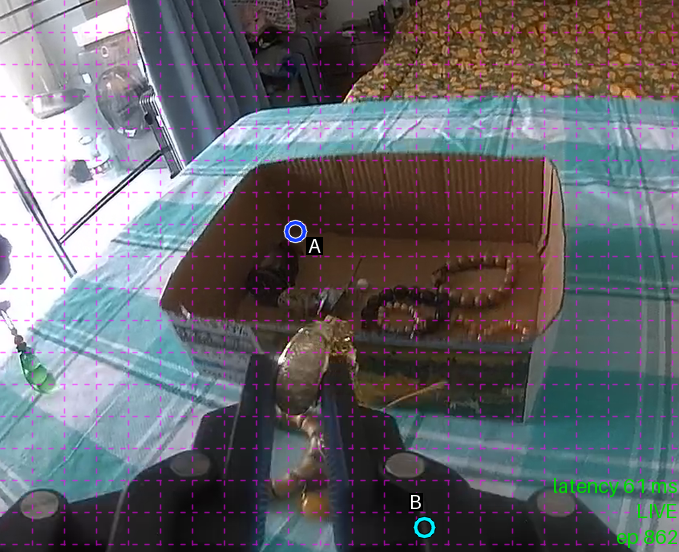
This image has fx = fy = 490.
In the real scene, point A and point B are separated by 48 centimetres, point to point.
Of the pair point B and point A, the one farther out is point A.
